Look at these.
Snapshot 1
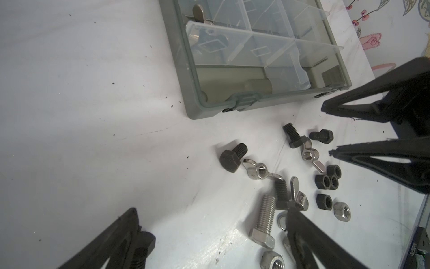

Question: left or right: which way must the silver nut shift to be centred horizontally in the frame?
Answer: Left.

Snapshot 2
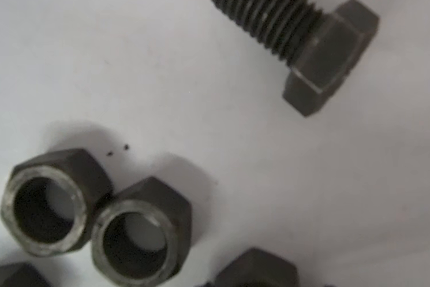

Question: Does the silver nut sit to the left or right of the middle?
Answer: Left.

